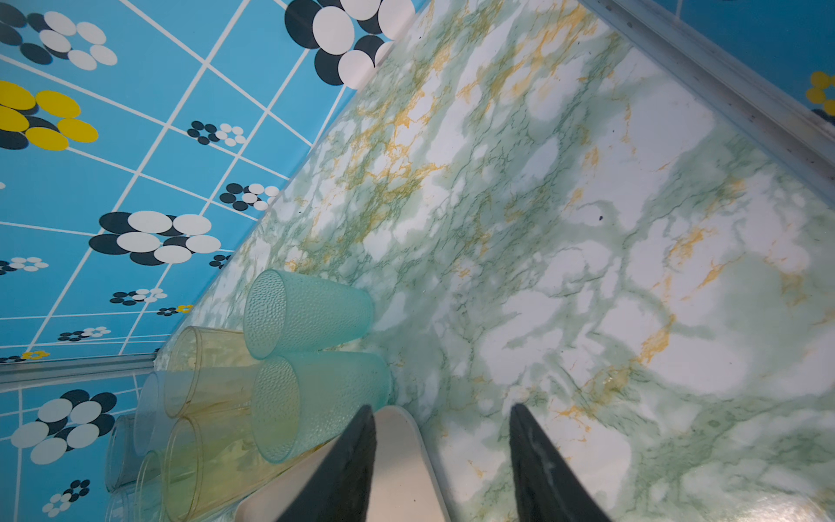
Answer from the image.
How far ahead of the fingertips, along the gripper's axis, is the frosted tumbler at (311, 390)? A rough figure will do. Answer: Approximately 4 in.
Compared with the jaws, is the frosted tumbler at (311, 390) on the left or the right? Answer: I'd say left.
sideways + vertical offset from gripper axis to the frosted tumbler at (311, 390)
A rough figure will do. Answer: Go 4 in left and 4 in down.
